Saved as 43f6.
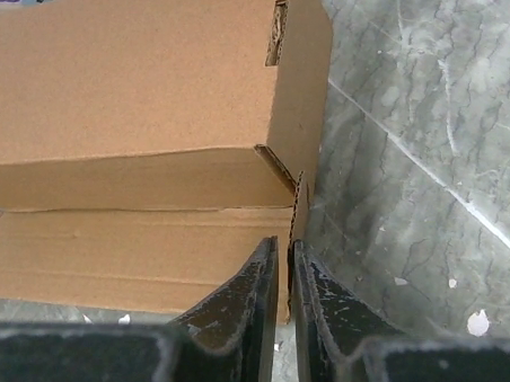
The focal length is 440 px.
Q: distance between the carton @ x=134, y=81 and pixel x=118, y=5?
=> 46 mm
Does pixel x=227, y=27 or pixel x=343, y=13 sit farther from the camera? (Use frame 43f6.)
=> pixel x=343, y=13
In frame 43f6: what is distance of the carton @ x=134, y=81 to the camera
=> 169 mm
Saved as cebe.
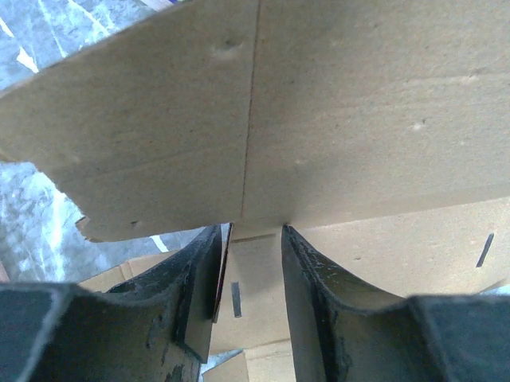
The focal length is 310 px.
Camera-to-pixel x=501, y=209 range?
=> 182 mm
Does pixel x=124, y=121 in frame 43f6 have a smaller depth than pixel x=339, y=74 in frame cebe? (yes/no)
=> no
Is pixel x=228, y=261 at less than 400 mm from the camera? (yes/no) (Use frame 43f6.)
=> yes
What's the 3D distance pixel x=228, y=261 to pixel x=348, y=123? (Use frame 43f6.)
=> 79 mm
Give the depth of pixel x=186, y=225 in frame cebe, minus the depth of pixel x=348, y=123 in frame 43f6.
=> -88 mm
